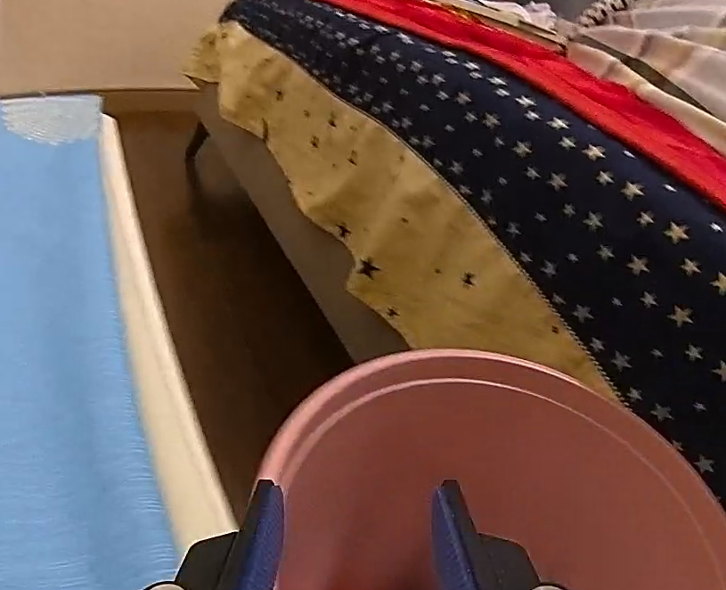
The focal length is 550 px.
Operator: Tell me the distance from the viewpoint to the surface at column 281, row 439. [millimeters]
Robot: Roughly 210 millimeters.
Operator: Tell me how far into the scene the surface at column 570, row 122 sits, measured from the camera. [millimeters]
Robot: Roughly 344 millimeters.
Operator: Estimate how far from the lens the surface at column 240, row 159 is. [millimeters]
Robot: Roughly 867 millimeters.
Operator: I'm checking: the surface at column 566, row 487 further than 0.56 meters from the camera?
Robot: Nope.
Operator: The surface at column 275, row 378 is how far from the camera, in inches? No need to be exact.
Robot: Roughly 31 inches.
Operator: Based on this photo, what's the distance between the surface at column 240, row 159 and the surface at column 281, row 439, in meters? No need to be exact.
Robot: Roughly 0.73 meters.
